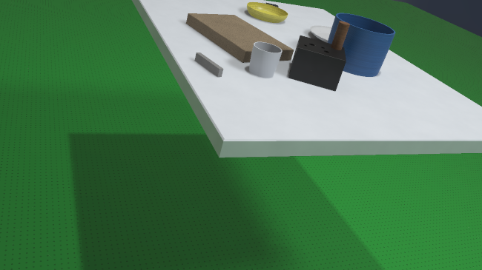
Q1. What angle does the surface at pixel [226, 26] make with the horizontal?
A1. 0°

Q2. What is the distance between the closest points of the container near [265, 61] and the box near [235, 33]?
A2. 0.019 meters

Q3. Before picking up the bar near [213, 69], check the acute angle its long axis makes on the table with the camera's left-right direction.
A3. 50°

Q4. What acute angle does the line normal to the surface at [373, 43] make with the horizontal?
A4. 1°

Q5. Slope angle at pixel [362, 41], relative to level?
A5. 89°

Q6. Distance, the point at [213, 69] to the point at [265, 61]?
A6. 0.097 meters

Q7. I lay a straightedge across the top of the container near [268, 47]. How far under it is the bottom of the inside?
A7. 0.043 meters

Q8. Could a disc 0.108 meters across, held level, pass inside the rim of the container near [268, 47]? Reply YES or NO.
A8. NO

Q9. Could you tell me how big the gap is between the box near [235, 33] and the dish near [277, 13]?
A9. 0.115 meters

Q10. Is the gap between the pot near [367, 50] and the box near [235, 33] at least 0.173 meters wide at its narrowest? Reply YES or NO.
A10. NO

